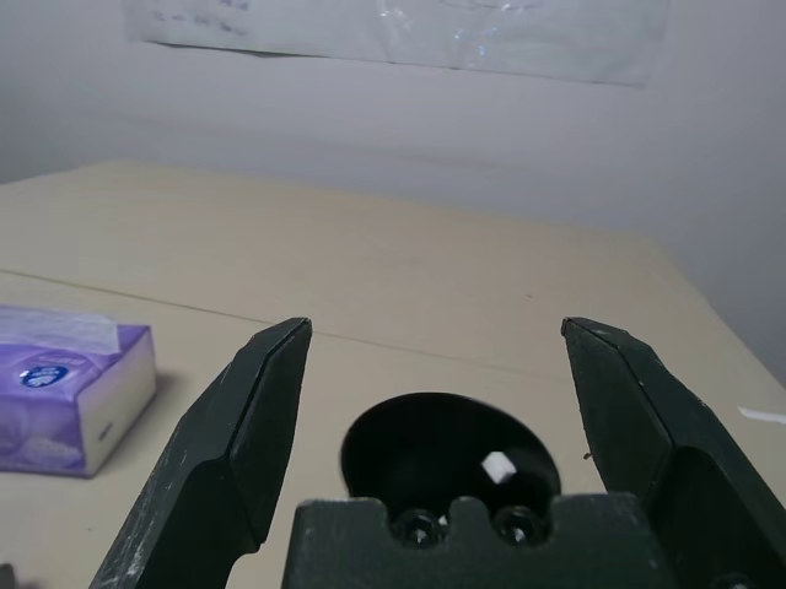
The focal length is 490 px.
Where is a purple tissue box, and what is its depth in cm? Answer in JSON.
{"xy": [69, 404], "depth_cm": 28.1}
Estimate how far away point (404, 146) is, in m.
1.368
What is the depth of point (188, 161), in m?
1.521
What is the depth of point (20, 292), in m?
0.526
